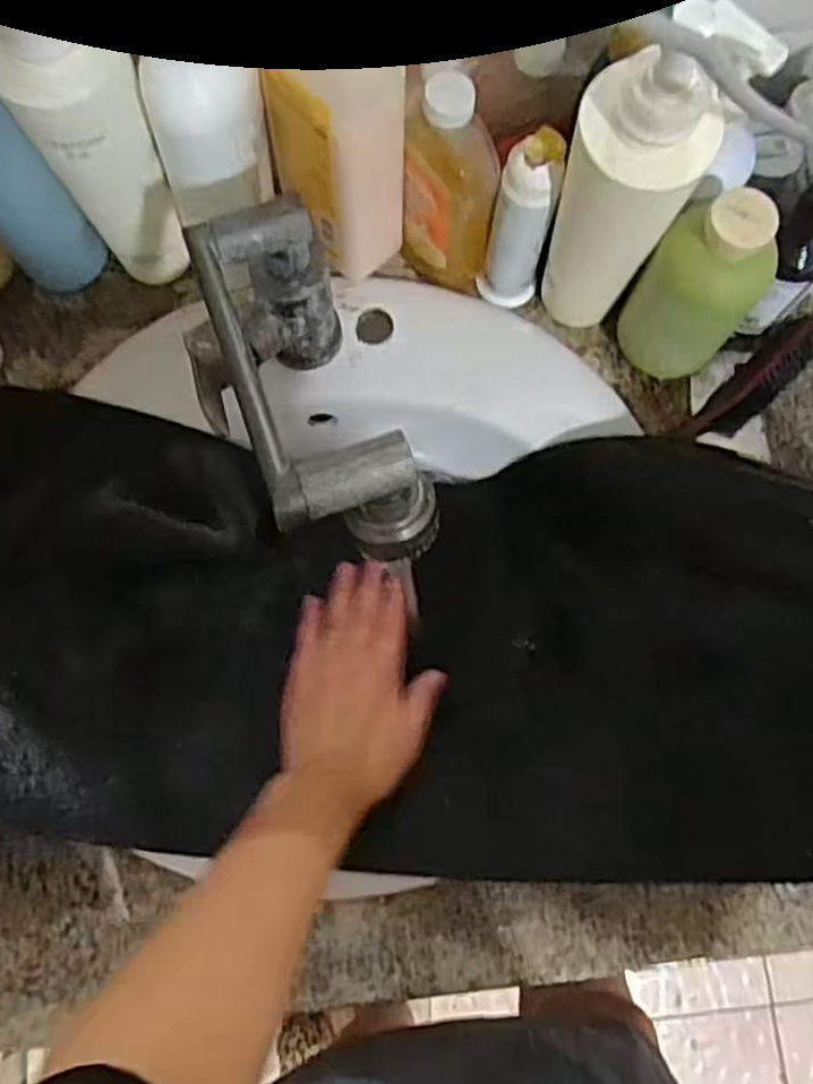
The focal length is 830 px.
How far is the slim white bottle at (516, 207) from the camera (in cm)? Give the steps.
Endpoints: (545, 126), (502, 307)
Real size: about 12.5 cm
Size in pixels = sqrt((545 - 502)^2 + (307 - 126)^2) = 186 px
Distance from the camera = focal length * real size / size in pixels = 830 * 12.5 / 186 = 55.8 cm
